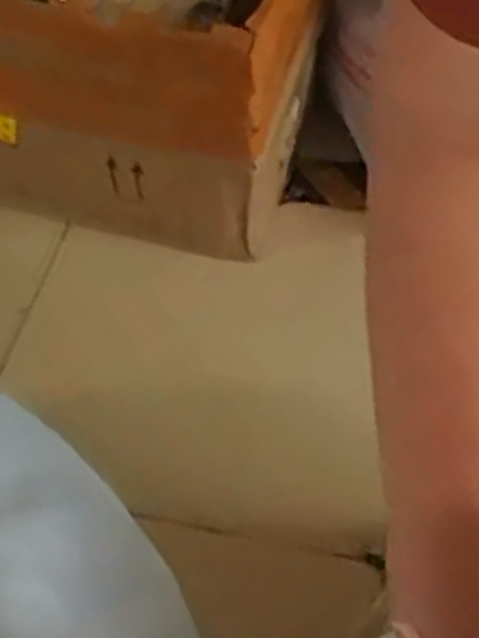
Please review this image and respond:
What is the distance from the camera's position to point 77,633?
1.777 ft

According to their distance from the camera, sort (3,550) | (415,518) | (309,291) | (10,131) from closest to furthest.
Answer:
(415,518), (3,550), (10,131), (309,291)

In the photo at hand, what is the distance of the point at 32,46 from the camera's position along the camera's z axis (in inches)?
42.34

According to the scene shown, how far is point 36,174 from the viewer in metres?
1.257

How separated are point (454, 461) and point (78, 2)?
2.785 feet

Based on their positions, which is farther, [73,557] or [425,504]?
[73,557]

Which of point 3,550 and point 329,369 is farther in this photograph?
point 329,369

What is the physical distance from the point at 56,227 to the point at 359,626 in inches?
27.20

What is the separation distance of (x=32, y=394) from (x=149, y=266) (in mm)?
230

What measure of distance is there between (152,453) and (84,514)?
61.2cm

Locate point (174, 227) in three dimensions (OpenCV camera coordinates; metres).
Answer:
(-0.088, -0.125, 1.259)

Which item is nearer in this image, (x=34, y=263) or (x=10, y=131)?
(x=10, y=131)

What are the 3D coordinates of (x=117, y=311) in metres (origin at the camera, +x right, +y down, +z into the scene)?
(-0.159, -0.011, 1.222)

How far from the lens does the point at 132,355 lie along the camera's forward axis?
48.09 inches

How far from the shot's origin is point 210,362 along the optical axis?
1255 millimetres

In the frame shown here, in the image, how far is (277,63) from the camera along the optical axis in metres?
1.090

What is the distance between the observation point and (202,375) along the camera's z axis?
1248 mm

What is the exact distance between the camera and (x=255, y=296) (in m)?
1.285

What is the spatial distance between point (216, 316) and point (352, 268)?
0.215 metres

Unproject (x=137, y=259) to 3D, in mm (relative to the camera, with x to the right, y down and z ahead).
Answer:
(-138, -81, 1256)

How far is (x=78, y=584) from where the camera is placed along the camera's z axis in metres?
0.562

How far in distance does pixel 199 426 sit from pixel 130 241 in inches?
10.51

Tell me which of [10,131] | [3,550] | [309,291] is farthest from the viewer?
[309,291]
